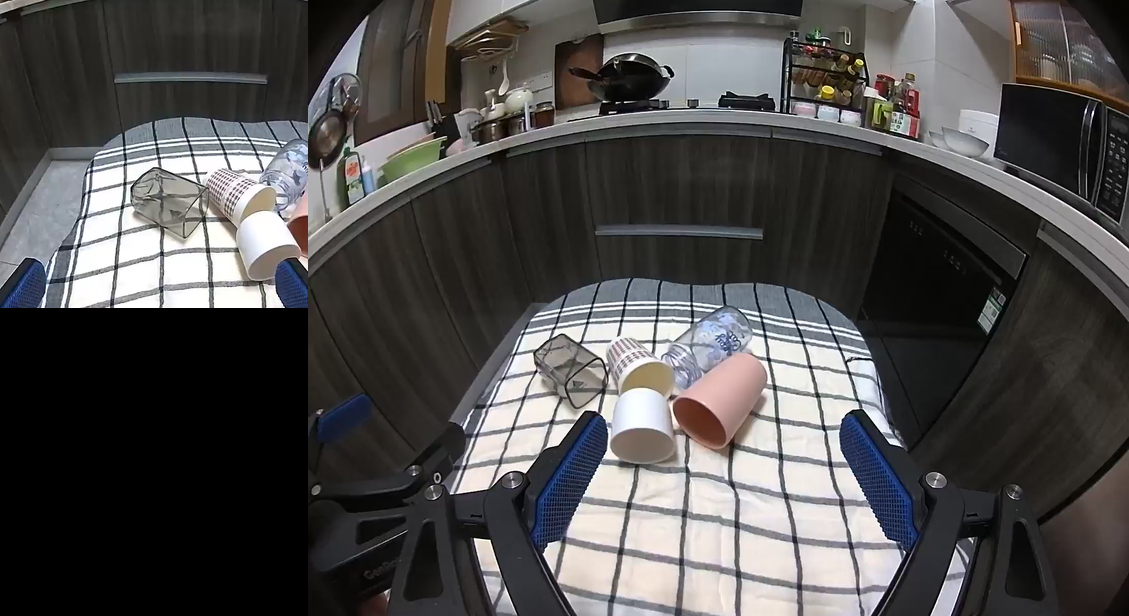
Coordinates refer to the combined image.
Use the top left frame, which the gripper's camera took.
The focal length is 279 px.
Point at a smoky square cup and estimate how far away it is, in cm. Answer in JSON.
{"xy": [168, 201], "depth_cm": 41.8}
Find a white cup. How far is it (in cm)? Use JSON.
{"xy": [265, 244], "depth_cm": 28.2}
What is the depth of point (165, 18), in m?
0.847
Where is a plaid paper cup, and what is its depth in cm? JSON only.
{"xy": [238, 194], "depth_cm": 34.3}
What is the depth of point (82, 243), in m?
0.369
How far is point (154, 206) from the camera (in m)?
0.409
